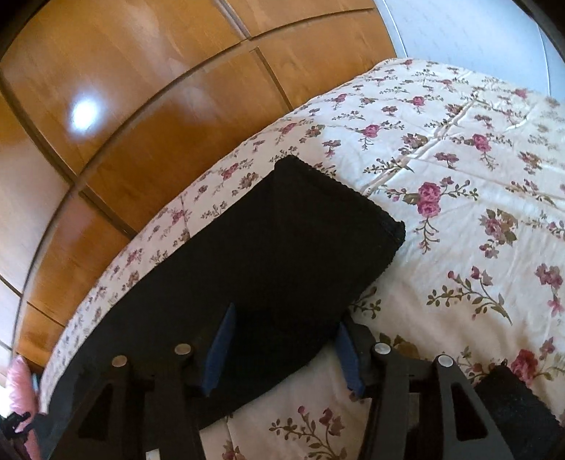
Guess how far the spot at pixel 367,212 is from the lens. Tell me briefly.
133 millimetres or so.
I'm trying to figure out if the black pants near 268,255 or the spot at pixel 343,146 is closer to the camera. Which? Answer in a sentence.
The black pants near 268,255 are closer to the camera.
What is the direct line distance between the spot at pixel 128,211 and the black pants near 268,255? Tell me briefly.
359 millimetres
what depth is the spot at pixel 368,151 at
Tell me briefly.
Somewhere near 208 millimetres.
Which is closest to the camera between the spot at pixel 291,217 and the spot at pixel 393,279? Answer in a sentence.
That's the spot at pixel 393,279.
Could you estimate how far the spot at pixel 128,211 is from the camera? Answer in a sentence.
That's 359 millimetres.
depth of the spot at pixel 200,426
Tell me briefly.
Somewhere near 97 millimetres.
